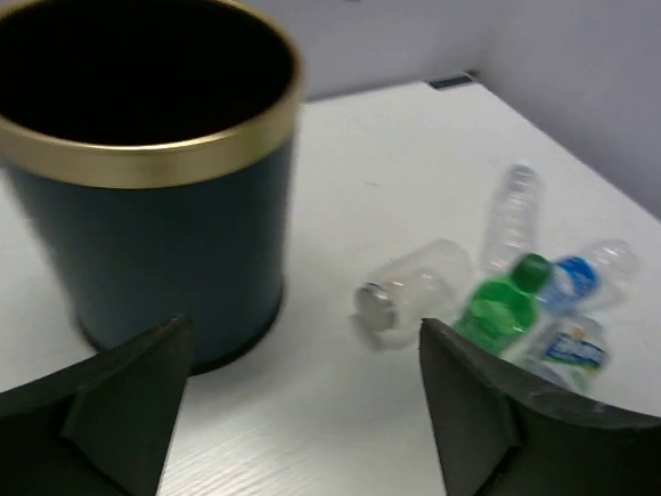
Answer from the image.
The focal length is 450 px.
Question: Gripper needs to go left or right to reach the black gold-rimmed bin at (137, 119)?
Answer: Left for the black gold-rimmed bin at (137, 119).

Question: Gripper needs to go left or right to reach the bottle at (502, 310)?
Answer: Right for the bottle at (502, 310).

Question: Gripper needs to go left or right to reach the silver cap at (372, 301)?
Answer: Right for the silver cap at (372, 301).

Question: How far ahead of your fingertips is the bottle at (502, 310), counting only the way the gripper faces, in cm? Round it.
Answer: 15 centimetres forward.

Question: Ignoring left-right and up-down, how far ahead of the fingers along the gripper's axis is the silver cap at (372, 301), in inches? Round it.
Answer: About 8 inches along the axis.

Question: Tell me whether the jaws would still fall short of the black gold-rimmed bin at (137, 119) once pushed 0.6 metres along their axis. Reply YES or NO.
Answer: NO.

